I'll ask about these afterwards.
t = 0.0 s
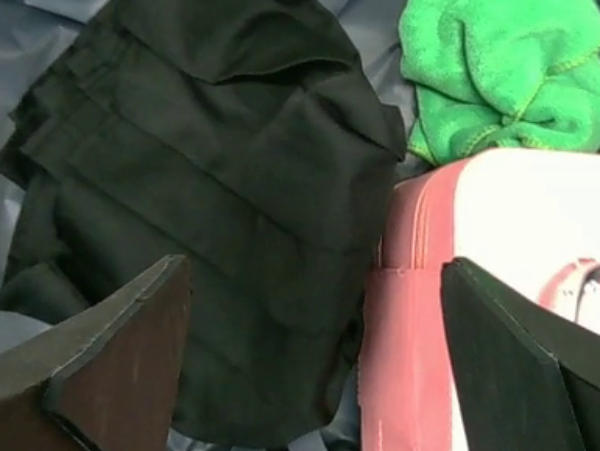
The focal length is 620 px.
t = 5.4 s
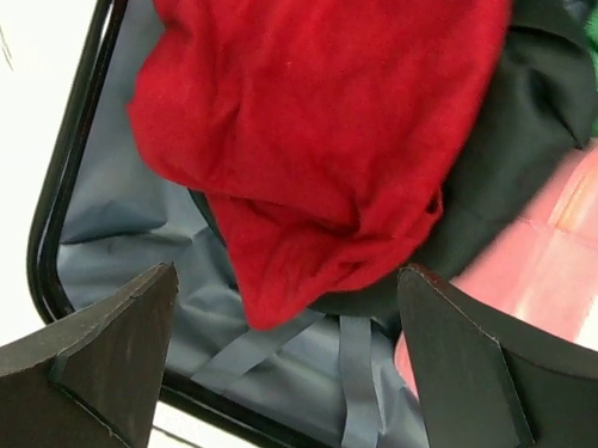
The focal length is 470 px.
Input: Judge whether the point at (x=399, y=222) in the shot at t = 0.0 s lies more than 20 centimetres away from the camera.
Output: yes
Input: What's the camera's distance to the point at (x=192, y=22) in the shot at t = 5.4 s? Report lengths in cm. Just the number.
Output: 27.8
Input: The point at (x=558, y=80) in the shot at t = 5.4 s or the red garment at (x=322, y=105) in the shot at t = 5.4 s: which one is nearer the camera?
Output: point at (x=558, y=80) in the shot at t = 5.4 s
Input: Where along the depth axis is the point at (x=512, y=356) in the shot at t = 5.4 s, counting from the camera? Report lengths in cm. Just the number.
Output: 7.6
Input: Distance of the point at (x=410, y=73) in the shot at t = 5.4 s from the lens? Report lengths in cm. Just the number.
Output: 26.4
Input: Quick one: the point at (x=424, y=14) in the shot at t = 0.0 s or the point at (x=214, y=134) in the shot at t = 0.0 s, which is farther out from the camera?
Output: point at (x=214, y=134) in the shot at t = 0.0 s
